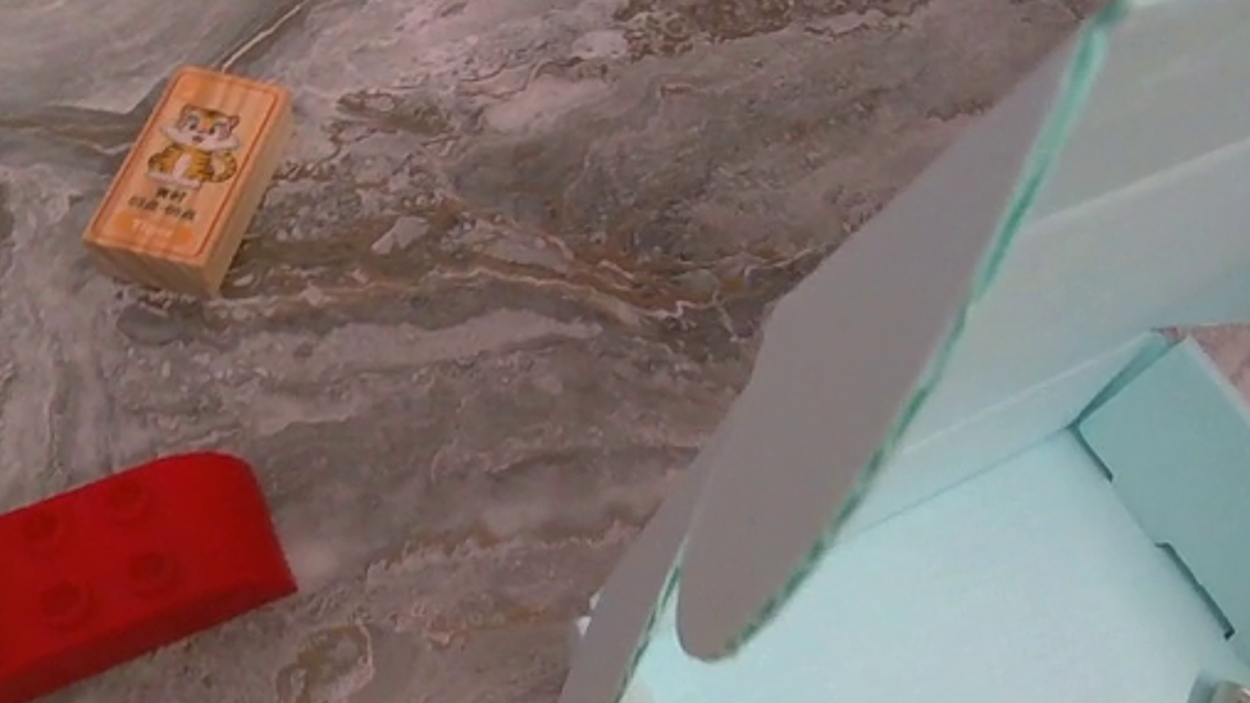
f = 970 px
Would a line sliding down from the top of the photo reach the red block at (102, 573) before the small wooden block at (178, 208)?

No.

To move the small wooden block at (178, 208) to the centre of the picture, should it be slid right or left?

Right.

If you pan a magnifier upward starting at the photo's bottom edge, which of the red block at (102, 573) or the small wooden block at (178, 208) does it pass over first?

The red block.

